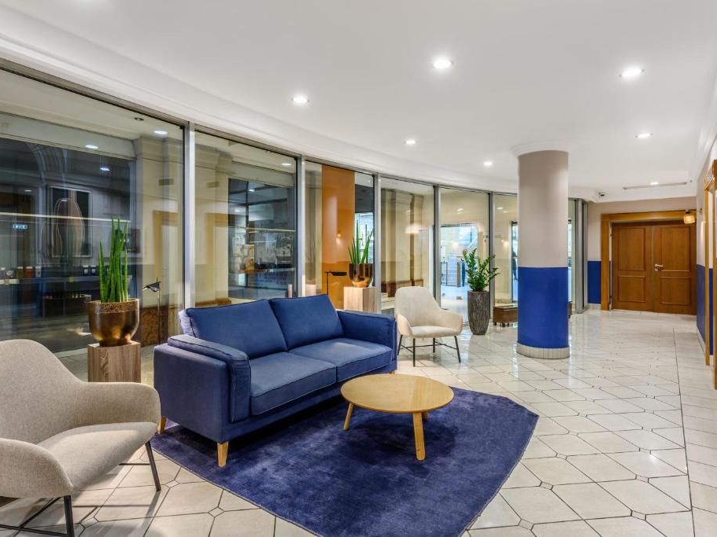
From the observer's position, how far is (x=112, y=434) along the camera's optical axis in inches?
81.7

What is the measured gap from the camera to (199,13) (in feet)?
8.15

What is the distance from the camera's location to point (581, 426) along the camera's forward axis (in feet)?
10.8

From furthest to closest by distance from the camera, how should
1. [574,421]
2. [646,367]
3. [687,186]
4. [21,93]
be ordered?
1. [687,186]
2. [646,367]
3. [574,421]
4. [21,93]

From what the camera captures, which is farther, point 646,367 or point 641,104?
point 646,367

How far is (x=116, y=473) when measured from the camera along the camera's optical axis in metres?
2.53

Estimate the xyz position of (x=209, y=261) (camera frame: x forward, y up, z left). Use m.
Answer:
(4.06, 0.07, 1.41)

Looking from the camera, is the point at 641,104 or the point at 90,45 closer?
the point at 90,45

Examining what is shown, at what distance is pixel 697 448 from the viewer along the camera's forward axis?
2941mm

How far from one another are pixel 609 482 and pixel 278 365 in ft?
7.20

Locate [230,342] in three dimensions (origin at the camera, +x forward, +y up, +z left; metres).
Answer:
(3.24, -0.56, 0.97)

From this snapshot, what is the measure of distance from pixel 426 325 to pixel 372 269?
3.81 ft

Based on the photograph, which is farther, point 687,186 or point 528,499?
point 687,186

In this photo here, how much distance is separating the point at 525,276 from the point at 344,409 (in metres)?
3.10

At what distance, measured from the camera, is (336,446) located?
2.89 metres

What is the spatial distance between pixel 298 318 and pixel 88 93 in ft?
7.85

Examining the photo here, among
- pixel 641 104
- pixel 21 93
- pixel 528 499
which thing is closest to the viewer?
pixel 528 499

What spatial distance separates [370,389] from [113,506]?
1.63 m

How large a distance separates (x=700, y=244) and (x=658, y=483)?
5.34m

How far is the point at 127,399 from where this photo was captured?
2256 millimetres

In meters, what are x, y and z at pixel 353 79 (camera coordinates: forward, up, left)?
(3.42, 1.49, 0.04)

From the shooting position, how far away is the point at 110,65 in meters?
2.97

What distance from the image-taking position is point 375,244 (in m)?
6.11
